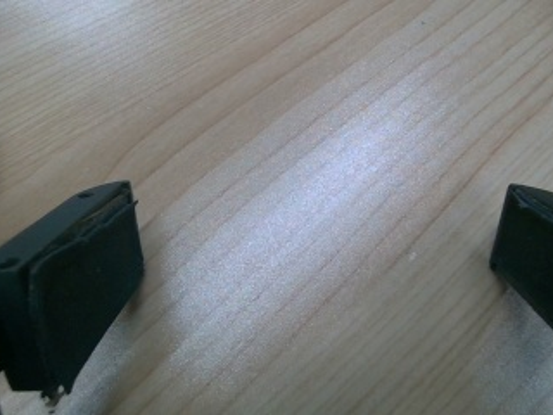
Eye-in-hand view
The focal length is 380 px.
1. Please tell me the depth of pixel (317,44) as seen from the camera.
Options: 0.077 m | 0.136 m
0.136 m
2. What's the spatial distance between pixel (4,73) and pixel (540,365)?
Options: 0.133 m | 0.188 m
0.188 m
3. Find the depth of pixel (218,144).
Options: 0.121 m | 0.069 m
0.121 m
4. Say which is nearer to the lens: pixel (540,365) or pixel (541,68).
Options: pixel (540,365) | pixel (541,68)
pixel (540,365)
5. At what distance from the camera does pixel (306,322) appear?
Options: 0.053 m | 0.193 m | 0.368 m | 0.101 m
0.101 m
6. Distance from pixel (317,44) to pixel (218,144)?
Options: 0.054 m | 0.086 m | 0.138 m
0.054 m
